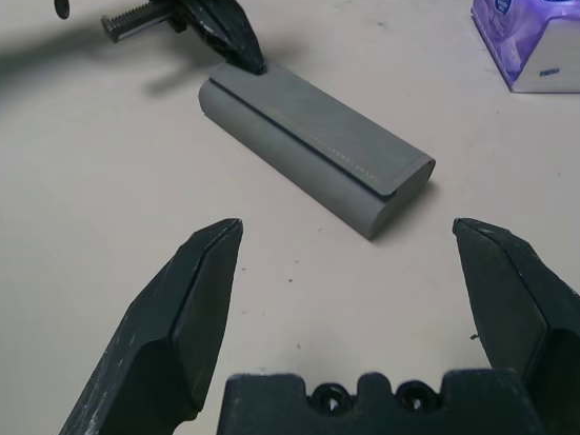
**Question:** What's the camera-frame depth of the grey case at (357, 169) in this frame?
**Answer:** It's 224 millimeters away.

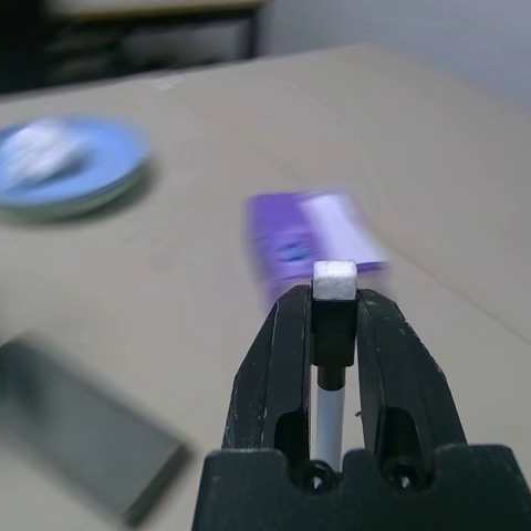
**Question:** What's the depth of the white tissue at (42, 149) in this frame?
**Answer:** It's 464 millimeters away.

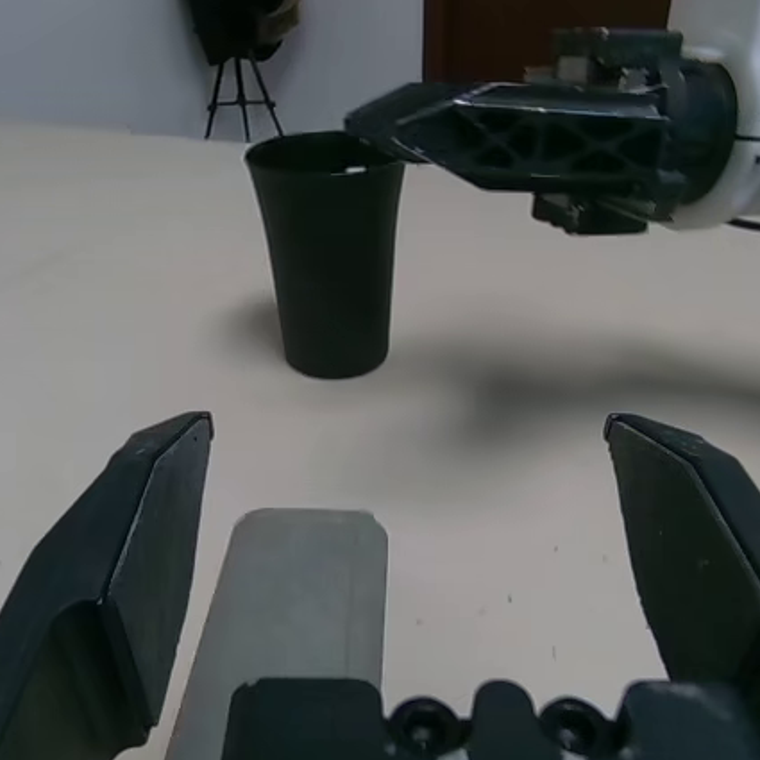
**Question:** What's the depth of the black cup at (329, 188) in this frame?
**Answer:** It's 318 millimeters away.

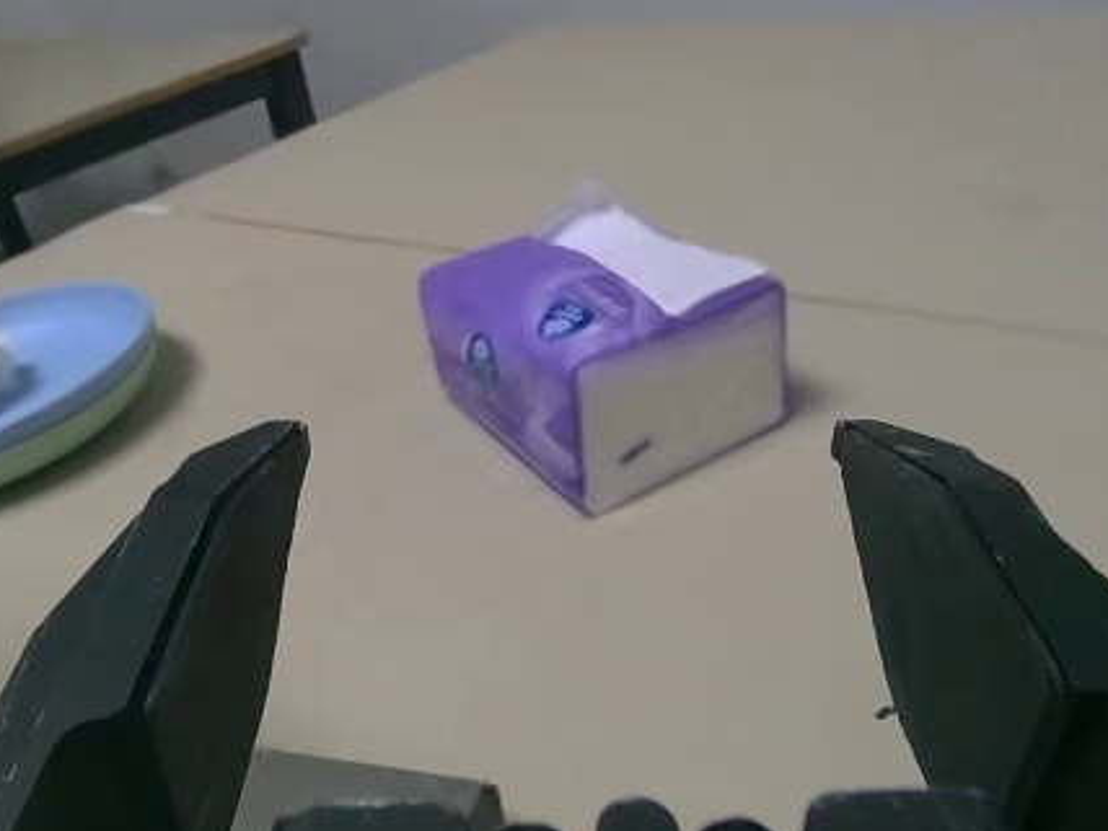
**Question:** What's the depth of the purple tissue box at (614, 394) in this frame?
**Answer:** It's 346 millimeters away.

